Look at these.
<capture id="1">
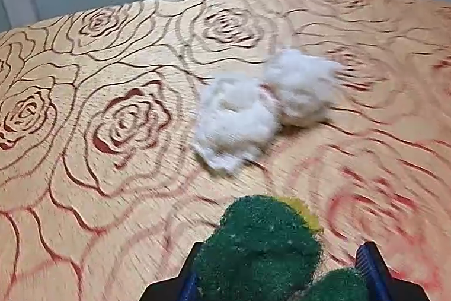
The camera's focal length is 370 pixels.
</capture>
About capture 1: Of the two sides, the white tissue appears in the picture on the right.
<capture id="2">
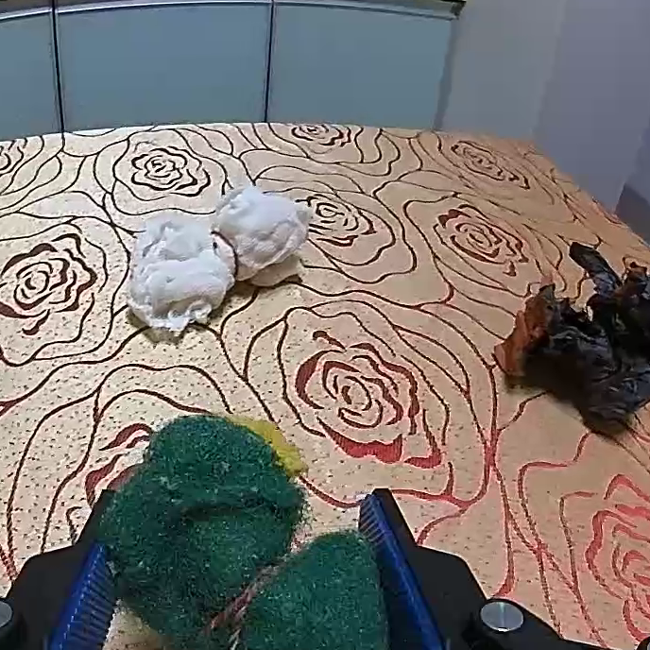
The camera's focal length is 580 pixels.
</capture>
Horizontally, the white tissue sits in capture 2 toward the left.
